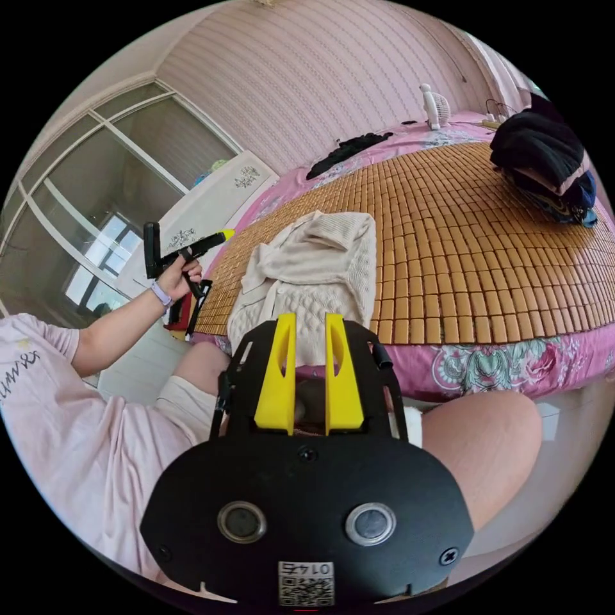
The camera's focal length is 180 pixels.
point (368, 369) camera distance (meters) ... 0.077
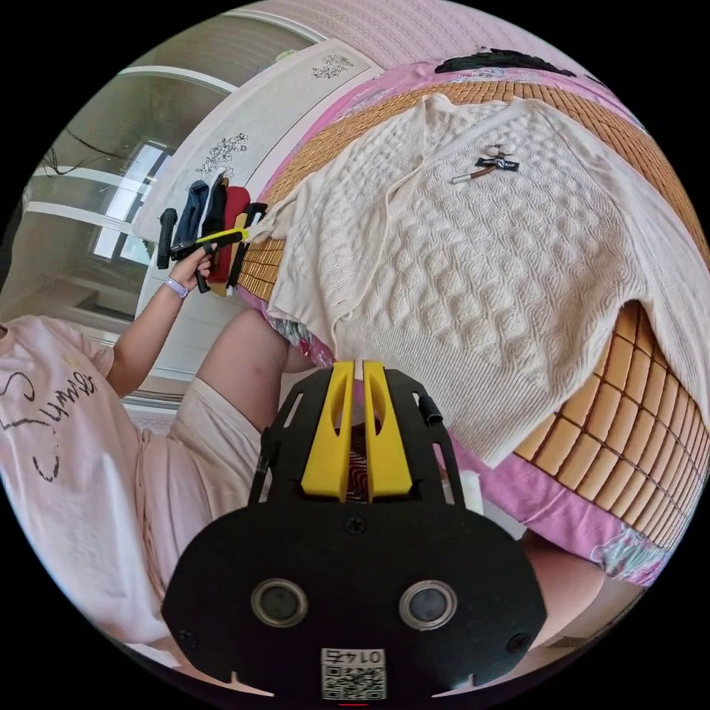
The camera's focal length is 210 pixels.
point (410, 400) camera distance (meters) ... 0.089
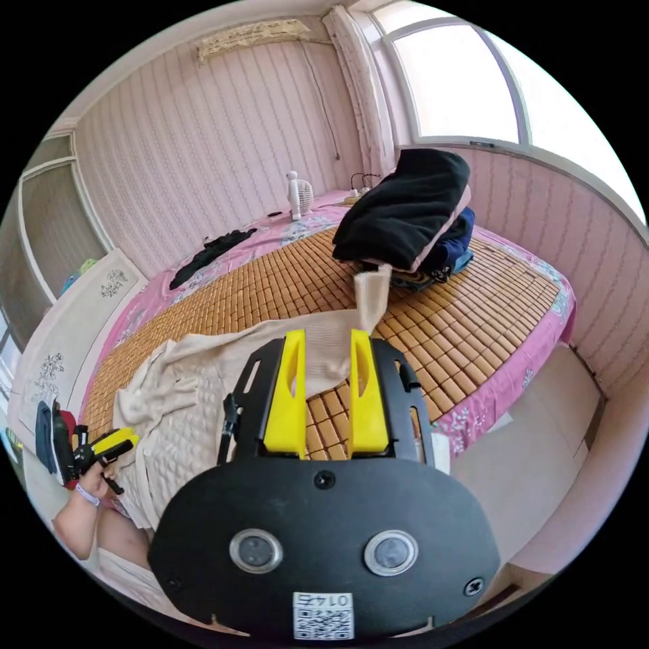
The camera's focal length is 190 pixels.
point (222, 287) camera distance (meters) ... 0.698
